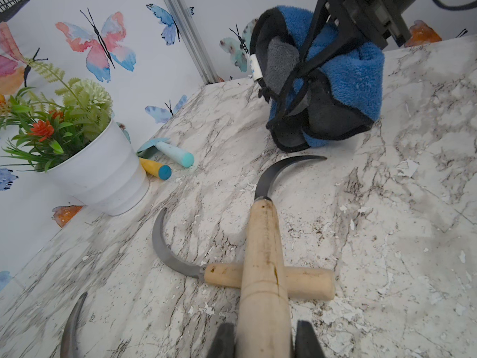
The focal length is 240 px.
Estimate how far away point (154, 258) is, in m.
0.306
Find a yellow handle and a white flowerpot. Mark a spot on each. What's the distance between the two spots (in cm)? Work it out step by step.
Yellow handle: pixel (309, 282), depth ≈ 19.1 cm
White flowerpot: pixel (103, 176), depth ≈ 34.3 cm
Difference in the image plane ≈ 28.4 cm
Depth difference = 34.3 − 19.1 = 15.2 cm
Straight-line distance = √(difference in the image plane² + depth difference²) = √(28.4² + 15.2²) = 32.2 cm
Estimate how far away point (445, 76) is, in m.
0.329
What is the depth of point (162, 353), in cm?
22.1
